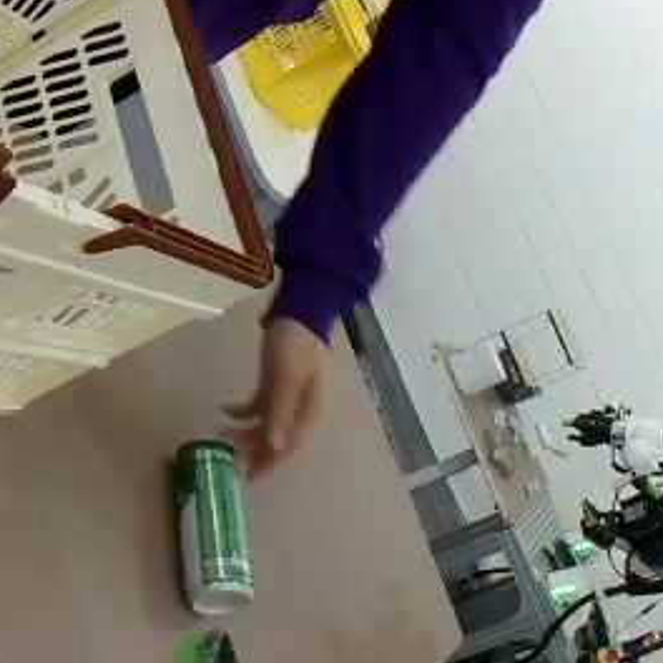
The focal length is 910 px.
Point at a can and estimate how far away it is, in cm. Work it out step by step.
Location: (209, 485)
Endpoints: (203, 440), (222, 614)
Span in pixels = sqrt((222 - 203)^2 + (614 - 440)^2) = 175 px
Real span: about 13.6 cm
Distance = focal length * real span / span in pixels = 910 * 13.6 / 175 = 70.7 cm
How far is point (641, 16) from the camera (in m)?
4.42
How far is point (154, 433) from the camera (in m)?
0.72
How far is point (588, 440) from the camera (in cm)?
287.9
